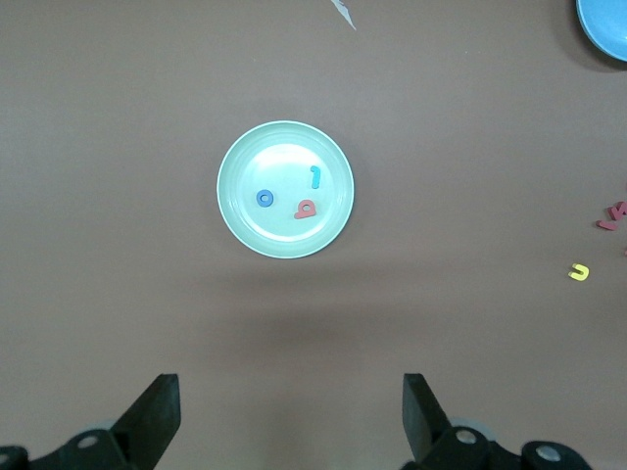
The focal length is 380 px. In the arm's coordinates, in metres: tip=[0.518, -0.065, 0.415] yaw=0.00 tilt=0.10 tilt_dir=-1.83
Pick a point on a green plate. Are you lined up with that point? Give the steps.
Green plate: at (286, 186)
Where the gripper would land: (316, 230)
Gap right in the image ~ -0.044 m
Gap up in the image ~ 0.066 m
Image right, in the arm's axes = (cos(yaw), sin(yaw)) = (cos(0.00), sin(0.00)) = (1.000, 0.000)
Image up, in the arm's axes = (-sin(yaw), cos(yaw)) = (0.000, 1.000)
Move = gap right * image right + gap up * image up = -0.044 * (1.000, 0.000) + 0.066 * (0.000, 1.000) = (-0.044, 0.066) m
Goal = tip + move = (0.518, -0.065) + (-0.044, 0.066) = (0.474, 0.001) m
Distance to move = sqrt((-0.044)**2 + 0.066**2) = 0.079 m
Lined up (within 0.02 m)? 0.079 >= 0.02, so no
